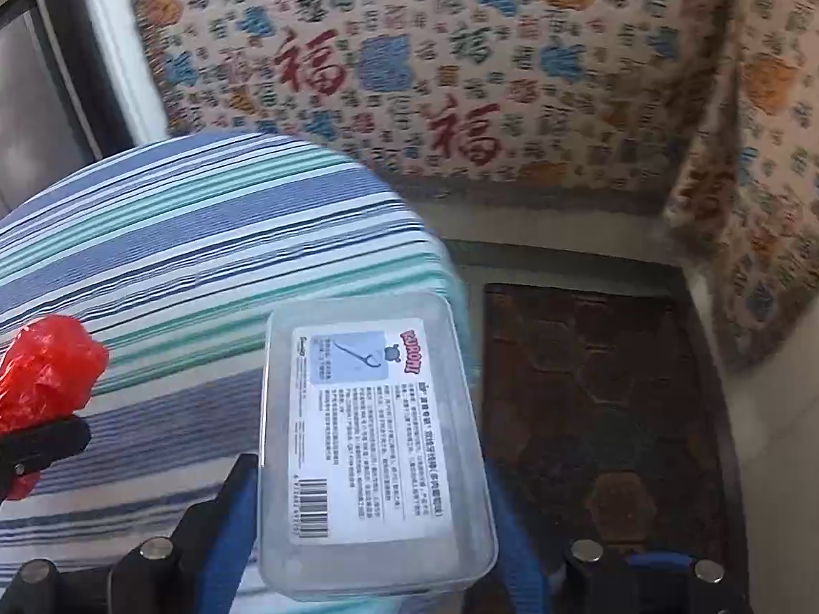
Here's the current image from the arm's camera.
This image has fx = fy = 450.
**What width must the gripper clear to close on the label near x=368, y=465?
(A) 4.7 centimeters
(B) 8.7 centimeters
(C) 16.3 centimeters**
(A) 4.7 centimeters

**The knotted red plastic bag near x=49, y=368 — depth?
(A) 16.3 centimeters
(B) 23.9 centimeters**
(A) 16.3 centimeters

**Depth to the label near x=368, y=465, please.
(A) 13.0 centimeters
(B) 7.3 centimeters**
(A) 13.0 centimeters

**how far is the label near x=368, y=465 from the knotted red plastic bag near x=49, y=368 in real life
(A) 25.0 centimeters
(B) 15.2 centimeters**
(B) 15.2 centimeters

